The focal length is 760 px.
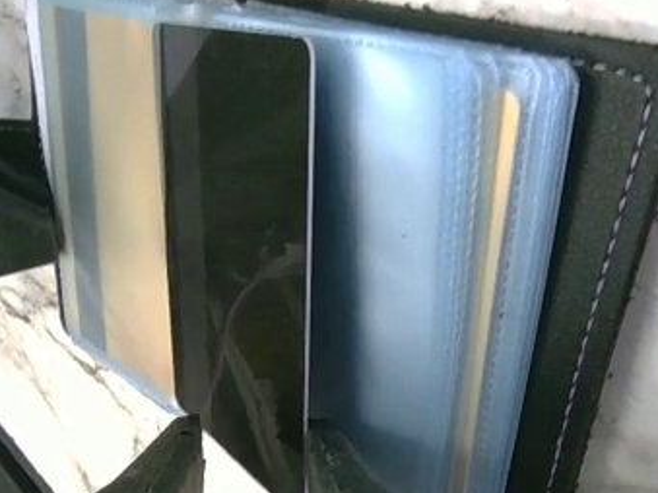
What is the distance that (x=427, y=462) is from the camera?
12.9 centimetres

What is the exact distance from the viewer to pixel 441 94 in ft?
0.36

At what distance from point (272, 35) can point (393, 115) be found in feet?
0.08

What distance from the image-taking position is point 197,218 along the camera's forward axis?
0.504ft

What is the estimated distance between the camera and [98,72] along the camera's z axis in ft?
0.55

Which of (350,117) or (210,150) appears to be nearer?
(350,117)

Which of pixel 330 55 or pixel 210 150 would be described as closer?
pixel 330 55

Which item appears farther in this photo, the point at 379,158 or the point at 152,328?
the point at 152,328

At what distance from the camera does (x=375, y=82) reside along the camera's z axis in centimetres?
11.8

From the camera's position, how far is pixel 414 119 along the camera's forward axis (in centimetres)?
11.4

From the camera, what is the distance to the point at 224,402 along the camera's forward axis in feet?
0.53

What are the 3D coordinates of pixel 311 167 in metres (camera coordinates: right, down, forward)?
(-0.003, -0.013, 0.126)

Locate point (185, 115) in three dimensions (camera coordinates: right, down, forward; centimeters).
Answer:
(-2.8, -2.5, 14.8)

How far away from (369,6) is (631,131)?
0.161 feet

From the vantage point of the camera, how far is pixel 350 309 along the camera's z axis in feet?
0.43

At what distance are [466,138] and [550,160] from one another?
0.040ft

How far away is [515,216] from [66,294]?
0.14 meters
